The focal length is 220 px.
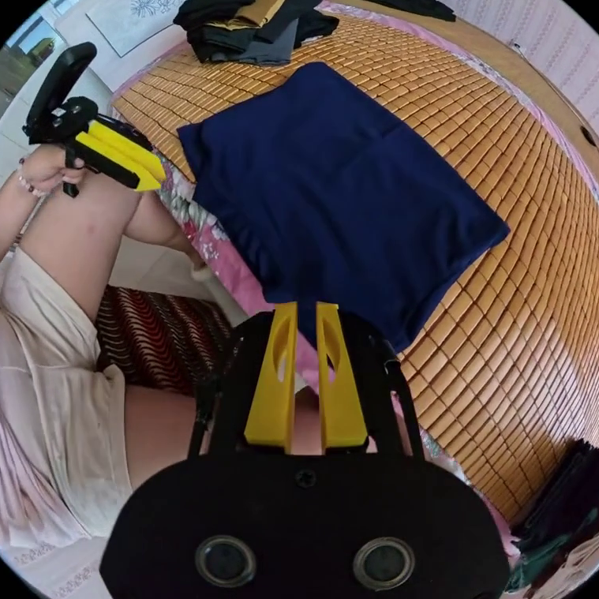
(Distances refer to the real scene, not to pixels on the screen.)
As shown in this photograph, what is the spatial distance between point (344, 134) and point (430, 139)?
0.17 metres

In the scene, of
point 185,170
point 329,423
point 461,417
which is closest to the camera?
point 329,423

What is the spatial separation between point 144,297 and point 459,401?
0.68 meters

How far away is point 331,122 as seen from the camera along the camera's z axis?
293mm

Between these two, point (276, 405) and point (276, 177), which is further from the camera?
point (276, 177)

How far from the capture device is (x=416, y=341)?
0.26 metres

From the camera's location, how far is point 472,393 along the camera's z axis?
242 mm

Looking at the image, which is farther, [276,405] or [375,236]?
[375,236]

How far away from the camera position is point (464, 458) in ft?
0.75

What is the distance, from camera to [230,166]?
301mm

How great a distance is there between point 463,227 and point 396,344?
18.8 centimetres

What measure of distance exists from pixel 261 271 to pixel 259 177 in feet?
0.46

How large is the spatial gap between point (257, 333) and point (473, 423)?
1.151ft

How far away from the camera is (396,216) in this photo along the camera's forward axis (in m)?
0.26

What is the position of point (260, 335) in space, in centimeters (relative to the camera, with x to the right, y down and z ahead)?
(-1.7, 1.5, 9.6)

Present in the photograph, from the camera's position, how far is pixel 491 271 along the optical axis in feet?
0.85

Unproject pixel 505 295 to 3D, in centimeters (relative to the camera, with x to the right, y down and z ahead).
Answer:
(31.6, -0.8, 25.0)

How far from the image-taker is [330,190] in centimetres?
28.0

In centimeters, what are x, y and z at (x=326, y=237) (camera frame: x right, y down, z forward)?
(3.4, -7.8, 27.5)

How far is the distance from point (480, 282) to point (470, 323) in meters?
0.07

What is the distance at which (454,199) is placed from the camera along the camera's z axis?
0.26m

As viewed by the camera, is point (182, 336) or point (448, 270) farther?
point (182, 336)

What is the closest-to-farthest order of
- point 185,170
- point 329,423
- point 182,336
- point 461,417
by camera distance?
point 329,423 < point 461,417 < point 185,170 < point 182,336
